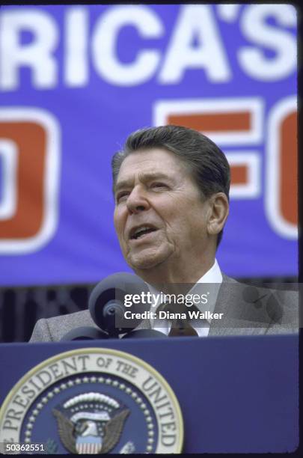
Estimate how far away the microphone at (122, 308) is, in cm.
439.3
